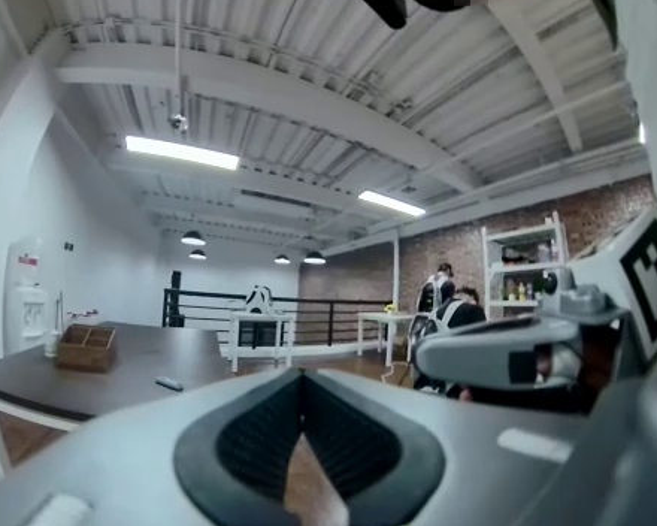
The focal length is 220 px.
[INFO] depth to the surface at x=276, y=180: 3.3 m.
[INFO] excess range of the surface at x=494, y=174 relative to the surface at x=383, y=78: 1.3 m.
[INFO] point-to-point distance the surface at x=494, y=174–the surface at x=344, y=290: 3.9 m.
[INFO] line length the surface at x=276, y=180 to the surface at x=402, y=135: 1.9 m.
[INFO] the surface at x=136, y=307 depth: 4.0 m.
